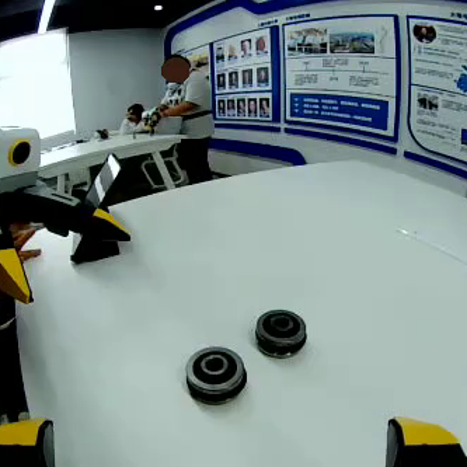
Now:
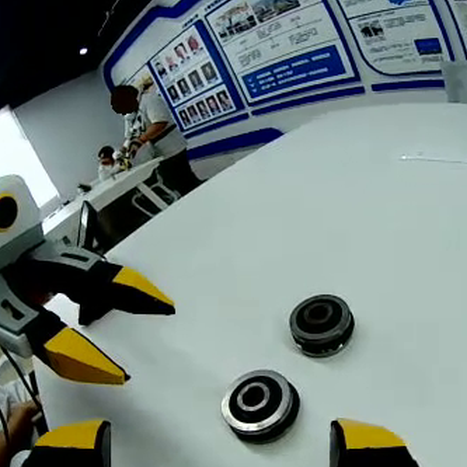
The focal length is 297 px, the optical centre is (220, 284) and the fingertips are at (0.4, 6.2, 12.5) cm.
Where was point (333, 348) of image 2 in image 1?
[283, 353]
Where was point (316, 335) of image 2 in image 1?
[274, 338]
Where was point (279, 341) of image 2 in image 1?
[243, 333]
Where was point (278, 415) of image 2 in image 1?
[228, 385]
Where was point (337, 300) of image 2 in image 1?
[298, 319]
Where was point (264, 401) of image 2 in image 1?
[221, 371]
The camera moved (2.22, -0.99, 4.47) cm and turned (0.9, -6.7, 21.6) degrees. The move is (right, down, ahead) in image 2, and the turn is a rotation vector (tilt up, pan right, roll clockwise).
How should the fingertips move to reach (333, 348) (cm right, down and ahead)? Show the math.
Match in image 1: (283, 353)
Lens distortion: too large to triangulate
Estimated depth ≈ 17.6 cm
Right of the camera ≈ 7.2 cm
Down from the camera ≈ 4.1 cm
Offset = (right, down, depth) − fingertips = (7.2, 4.1, 17.6) − (0.4, 6.2, 12.5) = (6.8, -2.1, 5.1) cm
If I closed now, would that point be between the fingertips? no
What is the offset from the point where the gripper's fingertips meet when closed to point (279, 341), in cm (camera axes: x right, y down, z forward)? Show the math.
Match in image 1: (243, 333)
Lens distortion: small
Without the rotation = (243, 333) rotated by (-0.9, 6.7, -21.6) degrees = (296, 320)
Parallax in y = 320 − 341 = -21 px
Pixels from centre = 320 − 284 = 36 px
Depth = (focal length × move down − pixels from centre × move ahead) / parallax = (297 × (-0.99) − 36 × 4.47) / (-21) = (-294.03 − 160.92) / (-21) = -454.95 / (-21) = 21.7 cm
Right of the camera ≈ 4.5 cm
Down from the camera ≈ 4.3 cm
Offset = (right, down, depth) − fingertips = (4.5, 4.3, 21.7) − (0.4, 6.2, 12.5) = (4.1, -1.9, 9.2) cm
If I closed now, would that point be between the fingertips? no
